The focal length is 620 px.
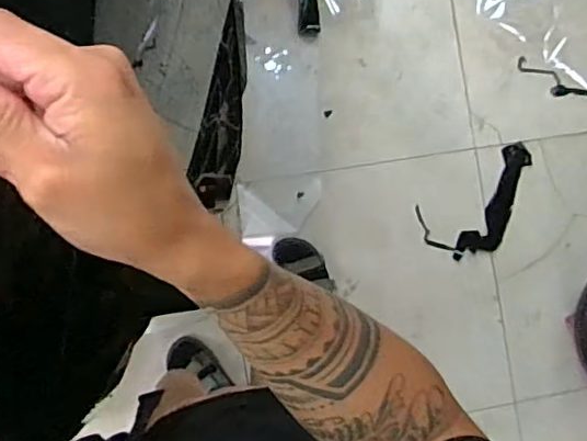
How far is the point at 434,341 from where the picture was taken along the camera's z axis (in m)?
1.466

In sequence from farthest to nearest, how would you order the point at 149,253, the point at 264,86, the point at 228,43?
the point at 264,86
the point at 228,43
the point at 149,253

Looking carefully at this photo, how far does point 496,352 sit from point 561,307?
0.185 metres

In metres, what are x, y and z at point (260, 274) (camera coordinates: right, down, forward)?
(-0.015, 0.025, 0.287)

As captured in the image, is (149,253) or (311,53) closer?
(149,253)

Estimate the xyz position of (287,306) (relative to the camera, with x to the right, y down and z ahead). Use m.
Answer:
(-0.002, 0.041, 0.299)

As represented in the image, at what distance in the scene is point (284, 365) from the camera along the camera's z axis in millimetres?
322

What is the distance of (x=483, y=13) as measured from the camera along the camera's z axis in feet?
4.612

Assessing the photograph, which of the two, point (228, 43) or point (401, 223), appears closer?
point (228, 43)

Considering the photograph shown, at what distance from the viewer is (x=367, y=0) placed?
4.615 feet

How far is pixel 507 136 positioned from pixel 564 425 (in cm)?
69.9

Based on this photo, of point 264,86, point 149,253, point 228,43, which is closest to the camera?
point 149,253

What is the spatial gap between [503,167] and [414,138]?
229 millimetres

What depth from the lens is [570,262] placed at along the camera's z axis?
146.7 cm

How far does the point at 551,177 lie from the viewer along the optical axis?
1.486 metres

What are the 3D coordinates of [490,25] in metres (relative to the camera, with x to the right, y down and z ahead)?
(0.470, -0.464, 1.447)

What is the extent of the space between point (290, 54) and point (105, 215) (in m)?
1.232

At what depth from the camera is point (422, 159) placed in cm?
144.6

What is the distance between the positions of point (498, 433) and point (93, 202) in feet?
4.813

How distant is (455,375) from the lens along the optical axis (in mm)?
1487

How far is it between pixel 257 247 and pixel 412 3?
0.669 meters

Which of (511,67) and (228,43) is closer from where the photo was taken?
(228,43)

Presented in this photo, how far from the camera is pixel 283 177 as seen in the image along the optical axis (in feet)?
4.639
